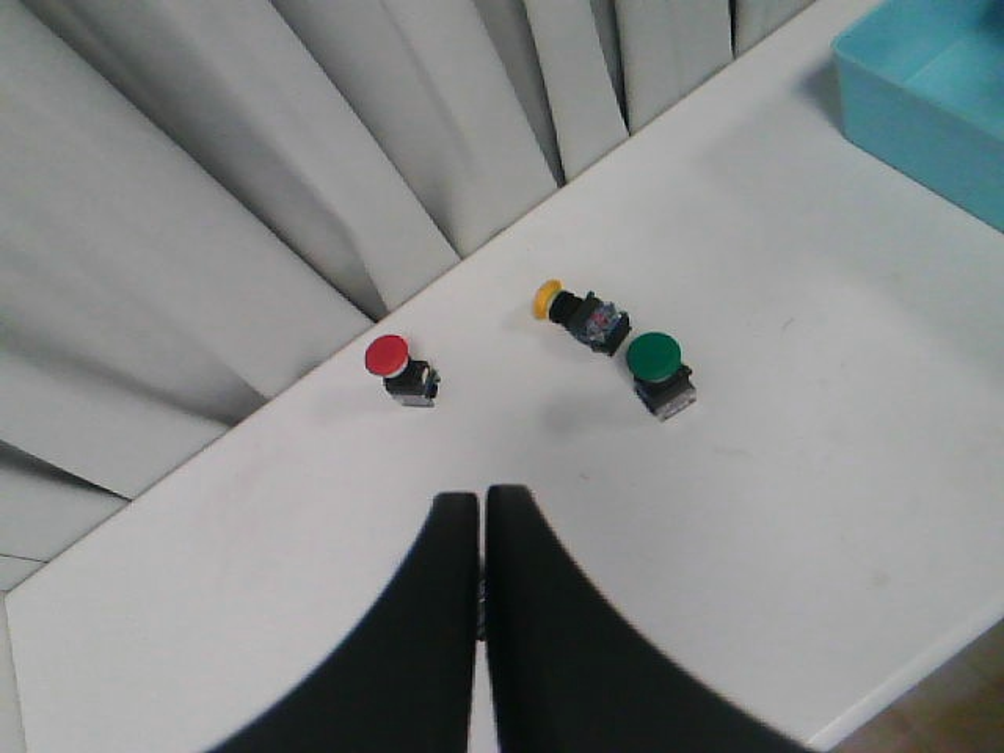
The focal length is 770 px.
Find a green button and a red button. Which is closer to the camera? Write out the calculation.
Green button: pixel (653, 353), depth: about 54.3 cm
Red button: pixel (388, 352), depth: about 62.9 cm
Depths: 54.3 < 62.9
Answer: green button
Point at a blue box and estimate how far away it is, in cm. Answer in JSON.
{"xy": [921, 61], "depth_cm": 65.8}
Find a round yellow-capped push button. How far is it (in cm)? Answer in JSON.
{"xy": [545, 294], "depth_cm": 65.3}
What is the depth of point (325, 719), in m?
0.065
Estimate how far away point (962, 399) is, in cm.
52.6
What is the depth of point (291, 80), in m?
0.513
